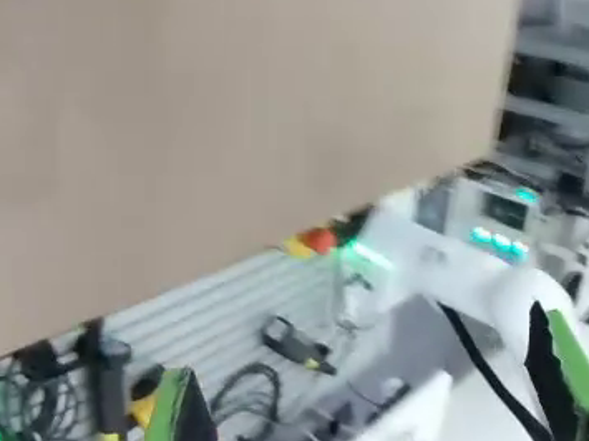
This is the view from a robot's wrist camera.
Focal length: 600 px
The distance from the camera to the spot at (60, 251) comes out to 52 centimetres.
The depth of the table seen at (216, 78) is 58 centimetres.
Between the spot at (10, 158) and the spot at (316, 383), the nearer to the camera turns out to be the spot at (10, 158).
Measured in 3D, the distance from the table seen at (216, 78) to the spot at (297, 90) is 12 centimetres.
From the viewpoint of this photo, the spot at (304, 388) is 114 centimetres away.
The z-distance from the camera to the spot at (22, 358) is 64 centimetres.
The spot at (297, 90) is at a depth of 66 centimetres.
